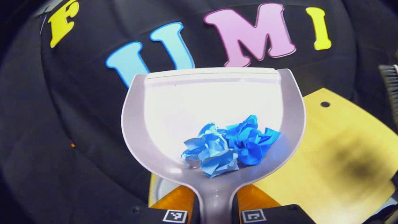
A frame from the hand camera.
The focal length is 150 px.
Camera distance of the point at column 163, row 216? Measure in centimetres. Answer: 6.3 cm
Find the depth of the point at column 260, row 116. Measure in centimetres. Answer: 15.1 cm
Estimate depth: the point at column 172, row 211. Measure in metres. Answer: 0.068 m
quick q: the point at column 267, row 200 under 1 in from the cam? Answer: No
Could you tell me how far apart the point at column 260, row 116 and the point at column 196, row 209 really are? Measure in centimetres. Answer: 12.2 cm
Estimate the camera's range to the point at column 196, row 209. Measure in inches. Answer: 3.2 in
